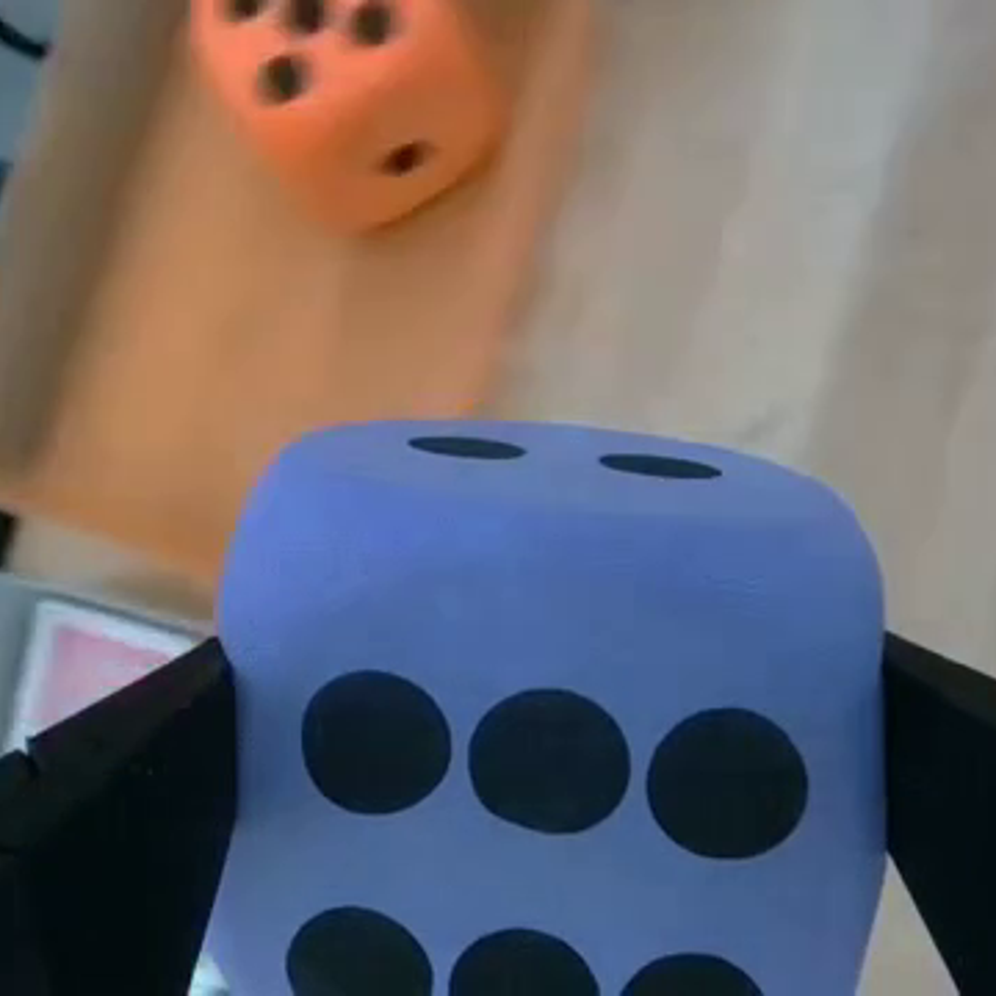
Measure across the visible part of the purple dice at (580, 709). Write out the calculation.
Actual size: about 6.5 cm
Endpoints: (242, 709), (878, 709)
Size in pixels = 878 - 242 = 636 px
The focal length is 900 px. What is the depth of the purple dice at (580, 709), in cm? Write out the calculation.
Depth = focal length * actual size / size in pixels = 900 * 6.5 / 636 = 9.2 cm
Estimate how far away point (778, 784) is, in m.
0.089
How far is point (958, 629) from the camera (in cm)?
30.0
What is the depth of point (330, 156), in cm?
29.1
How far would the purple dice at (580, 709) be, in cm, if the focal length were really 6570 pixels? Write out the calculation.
Depth = focal length * actual size / size in pixels = 6570 * 6.5 / 636 = 67.1 cm
